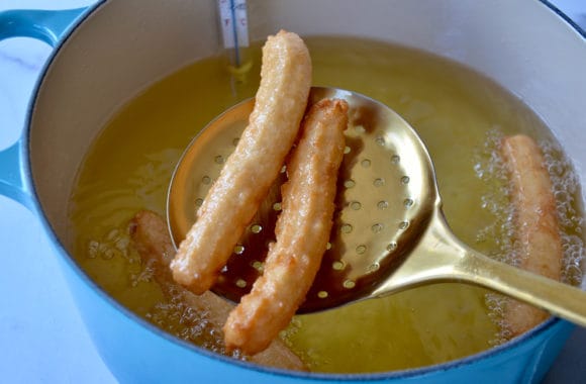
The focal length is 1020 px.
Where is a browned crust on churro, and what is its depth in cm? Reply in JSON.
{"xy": [248, 164], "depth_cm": 42.8}
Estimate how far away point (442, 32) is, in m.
0.542
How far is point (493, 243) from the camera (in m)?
0.478
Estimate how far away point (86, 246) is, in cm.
47.0
